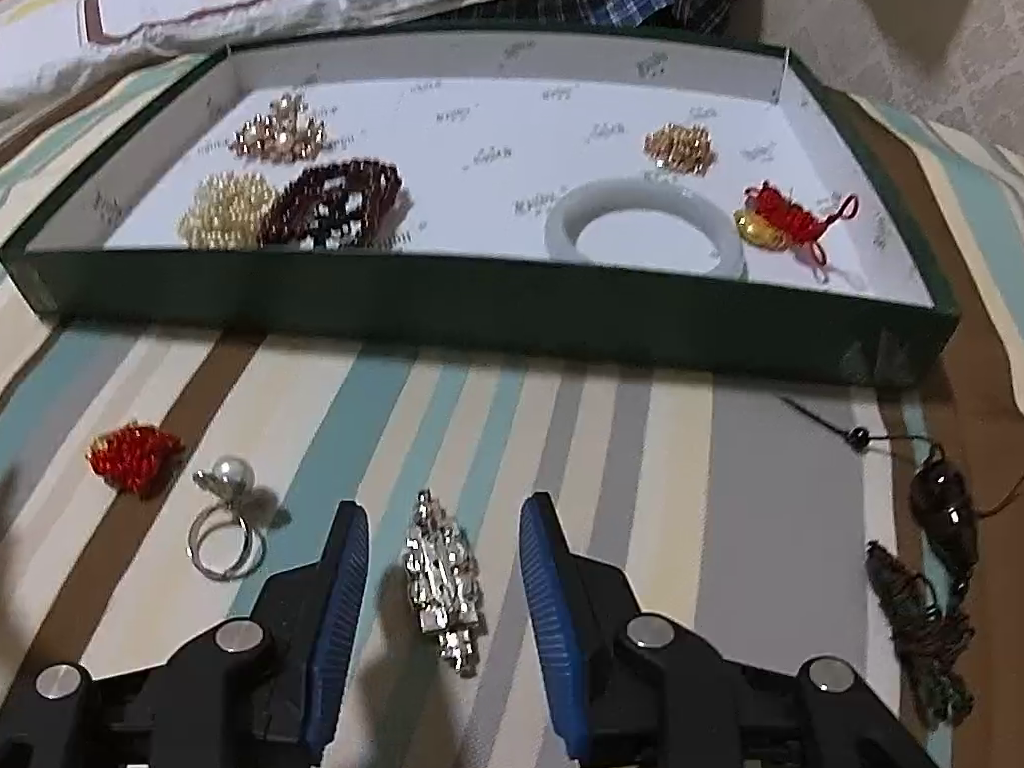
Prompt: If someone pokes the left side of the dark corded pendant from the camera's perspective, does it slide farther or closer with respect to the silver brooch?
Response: Farther.

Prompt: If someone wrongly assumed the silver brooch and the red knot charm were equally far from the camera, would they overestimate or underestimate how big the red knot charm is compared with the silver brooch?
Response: Underestimate.

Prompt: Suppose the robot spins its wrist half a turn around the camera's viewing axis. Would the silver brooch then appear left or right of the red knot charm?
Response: Right.

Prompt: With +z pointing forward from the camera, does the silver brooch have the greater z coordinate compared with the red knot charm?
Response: No.

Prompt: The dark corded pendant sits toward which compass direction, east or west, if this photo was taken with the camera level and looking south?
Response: West.

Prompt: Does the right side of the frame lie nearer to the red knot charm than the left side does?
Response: Yes.

